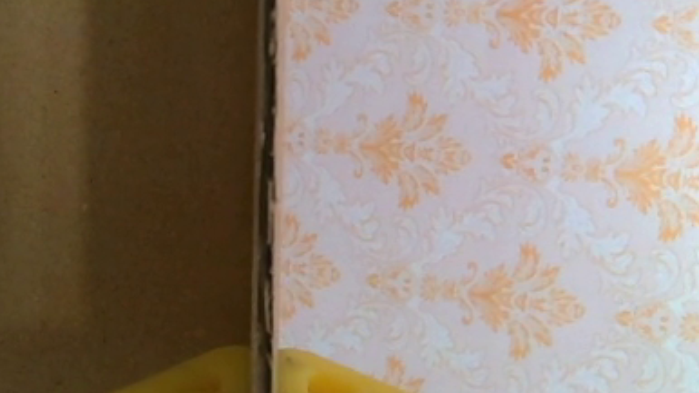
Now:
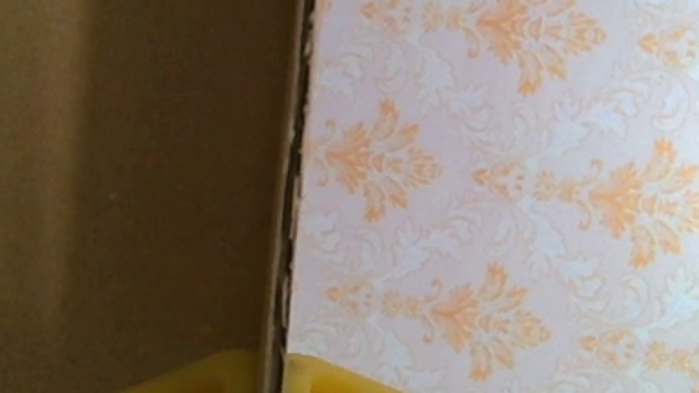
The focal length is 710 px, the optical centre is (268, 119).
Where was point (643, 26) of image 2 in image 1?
[656, 8]
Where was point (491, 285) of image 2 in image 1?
[525, 265]
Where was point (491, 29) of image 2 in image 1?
[510, 20]
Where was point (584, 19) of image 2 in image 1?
[598, 5]
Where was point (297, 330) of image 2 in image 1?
[338, 319]
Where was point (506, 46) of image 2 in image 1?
[525, 35]
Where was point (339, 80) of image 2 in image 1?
[369, 76]
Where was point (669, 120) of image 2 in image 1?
[687, 97]
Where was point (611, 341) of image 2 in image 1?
[645, 314]
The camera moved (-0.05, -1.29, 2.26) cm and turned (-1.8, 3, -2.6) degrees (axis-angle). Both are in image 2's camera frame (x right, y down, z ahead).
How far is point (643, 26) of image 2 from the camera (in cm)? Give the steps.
Match in image 1: (656, 8)
Lens distortion: small
Corrected for the turn = (656, 8) rotated by (1.8, -3, 2.6) degrees = (616, 5)
Parallax in x = 616 - 643 = -27 px
Pixels from centre = 616 - 268 = 348 px
Depth = (focal length * move right - pixels from centre * move ahead) / parallax = (710 * (-0.05) - 348 * 2.26) / (-27) = (-35.5 - 786.48) / (-27) = -821.98 / (-27) = 30.4 cm
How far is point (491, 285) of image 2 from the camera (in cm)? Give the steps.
Match in image 1: (525, 265)
Lens distortion: small
Corrected for the turn = (525, 265) rotated by (1.8, -3, 2.6) degrees = (476, 250)
Parallax in y = 250 - 285 = -35 px
Pixels from centre = 250 - 119 = 131 px
Depth = (focal length * move down - pixels from centre * move ahead) / parallax = (710 * (-1.29) - 131 * 2.26) / (-35) = (-915.9 - 296.06) / (-35) = -1211.96 / (-35) = 34.6 cm
